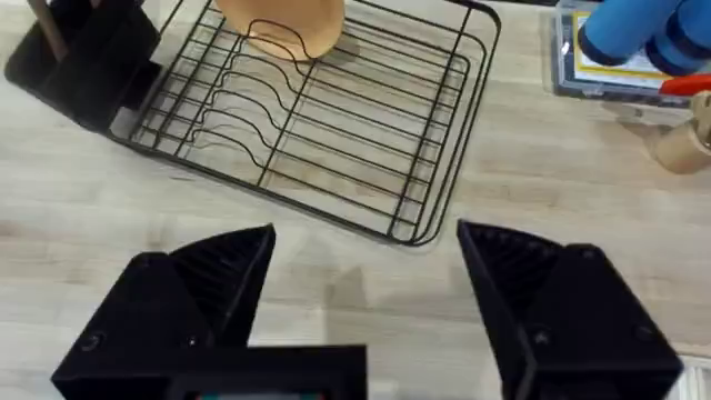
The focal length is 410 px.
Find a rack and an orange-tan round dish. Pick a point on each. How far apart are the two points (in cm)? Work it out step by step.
Rack: pixel (334, 132), depth ≈ 52.4 cm
Orange-tan round dish: pixel (309, 18), depth ≈ 50.7 cm
Offset in the image plane ≈ 14.4 cm
Depth offset = 52.4 - 50.7 = 1.7 cm
Straight-line distance = √(offset in the image plane² + depth offset²) = √(14.4² + 1.7²) = 14.5 cm
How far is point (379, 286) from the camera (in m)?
0.470
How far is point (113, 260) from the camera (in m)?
0.471
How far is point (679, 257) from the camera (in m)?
0.489
